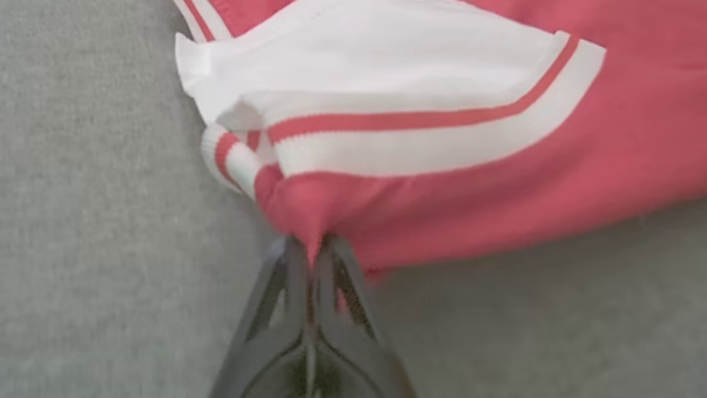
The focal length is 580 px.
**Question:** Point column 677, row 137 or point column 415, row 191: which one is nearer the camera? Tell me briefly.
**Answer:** Point column 415, row 191 is closer.

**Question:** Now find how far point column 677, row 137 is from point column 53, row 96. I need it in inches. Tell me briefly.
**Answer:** Somewhere around 7.9 in.

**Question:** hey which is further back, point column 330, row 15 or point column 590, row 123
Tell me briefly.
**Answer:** The more distant is point column 330, row 15.

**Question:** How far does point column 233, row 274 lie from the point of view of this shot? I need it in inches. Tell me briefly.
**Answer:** It's about 5.7 in away.

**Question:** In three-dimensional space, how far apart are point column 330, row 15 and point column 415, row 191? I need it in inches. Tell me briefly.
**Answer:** Approximately 3.6 in.

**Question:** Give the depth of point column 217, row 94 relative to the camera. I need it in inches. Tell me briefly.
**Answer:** It's roughly 7.0 in from the lens.

